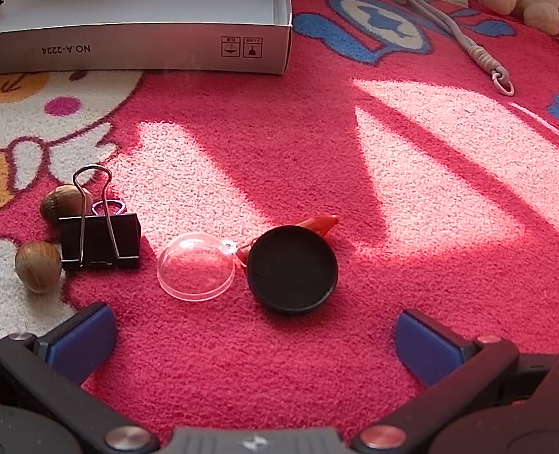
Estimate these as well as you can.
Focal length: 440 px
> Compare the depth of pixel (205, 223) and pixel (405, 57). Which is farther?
pixel (405, 57)
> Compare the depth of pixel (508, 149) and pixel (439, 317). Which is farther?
pixel (508, 149)
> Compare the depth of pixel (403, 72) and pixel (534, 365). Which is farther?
pixel (403, 72)
